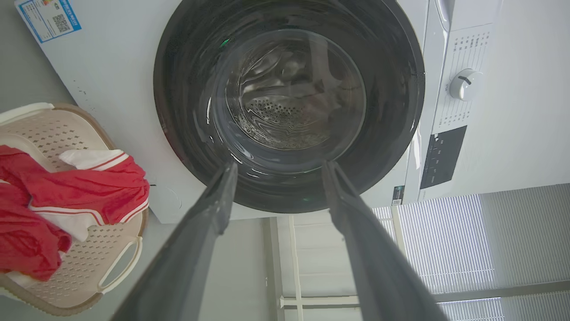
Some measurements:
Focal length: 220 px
For this image, is the camera closer to the point at (87,28) or not, when compared with the point at (86,236)? Answer yes or no.
=> yes
Kindly provide the distance between the point at (369,114) and the point at (86,236). In cm, please. Tell me briefly.
=> About 62.5 cm apart.
distance camera the point at (310,275)
In cm, please. Tell me briefly.
=> Roughly 189.5 cm.
